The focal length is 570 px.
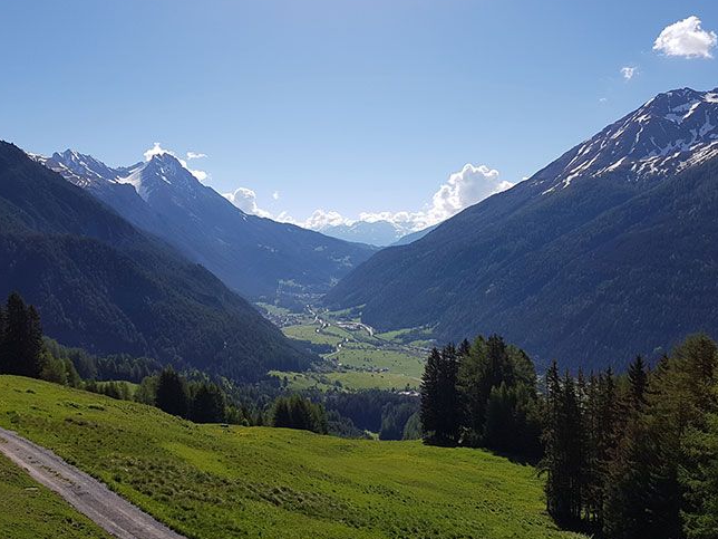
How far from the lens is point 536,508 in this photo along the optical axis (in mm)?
62382

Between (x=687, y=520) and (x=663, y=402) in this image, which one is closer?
(x=687, y=520)

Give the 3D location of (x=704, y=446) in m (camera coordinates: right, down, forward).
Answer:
(26.24, 13.50, 43.04)

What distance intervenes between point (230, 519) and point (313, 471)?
2188 centimetres

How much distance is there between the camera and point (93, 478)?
38.6 m

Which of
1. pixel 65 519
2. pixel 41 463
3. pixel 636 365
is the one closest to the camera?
pixel 65 519

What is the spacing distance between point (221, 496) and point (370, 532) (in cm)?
1064

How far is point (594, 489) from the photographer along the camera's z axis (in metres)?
55.2

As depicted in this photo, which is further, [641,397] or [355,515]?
[641,397]

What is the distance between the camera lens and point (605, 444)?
57892 millimetres

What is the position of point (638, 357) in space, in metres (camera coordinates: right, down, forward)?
(32.83, 10.38, 66.84)

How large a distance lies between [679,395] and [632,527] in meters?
11.7

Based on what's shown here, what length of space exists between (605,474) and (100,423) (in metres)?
47.3

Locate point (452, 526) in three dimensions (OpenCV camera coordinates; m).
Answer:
(7.46, 20.55, 45.38)

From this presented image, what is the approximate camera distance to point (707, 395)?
4749 cm

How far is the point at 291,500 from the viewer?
42.6 metres

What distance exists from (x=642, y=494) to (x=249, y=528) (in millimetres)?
32576

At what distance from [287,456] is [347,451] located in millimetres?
19658

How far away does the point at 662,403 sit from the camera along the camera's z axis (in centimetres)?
4983

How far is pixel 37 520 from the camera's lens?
29049 mm

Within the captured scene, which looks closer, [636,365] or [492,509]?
[492,509]

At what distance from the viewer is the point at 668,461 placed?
4560cm

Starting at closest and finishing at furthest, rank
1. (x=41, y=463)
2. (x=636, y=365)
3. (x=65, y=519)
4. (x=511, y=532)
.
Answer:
(x=65, y=519), (x=41, y=463), (x=511, y=532), (x=636, y=365)
